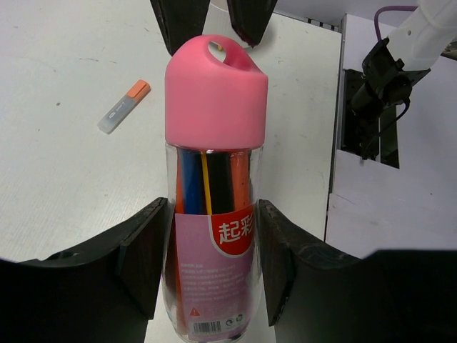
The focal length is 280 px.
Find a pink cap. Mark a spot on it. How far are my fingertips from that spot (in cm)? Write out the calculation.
Where the fingertips would meet: pixel (213, 205), depth ≈ 14.9 cm
Pink cap: pixel (215, 98), depth ≈ 9.9 cm
Forward = object depth − fingertip depth = 9.9 − 14.9 = -5.0 cm
Right of the fingertips ≈ 0.3 cm
Down from the fingertips ≈ -4.4 cm
Distance = √(forward² + right² + down²) = √((-5.0)² + 0.3² + (-4.4)²) = 6.7 cm
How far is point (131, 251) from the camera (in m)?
0.084
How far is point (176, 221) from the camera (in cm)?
11.8
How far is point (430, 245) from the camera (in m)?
0.460
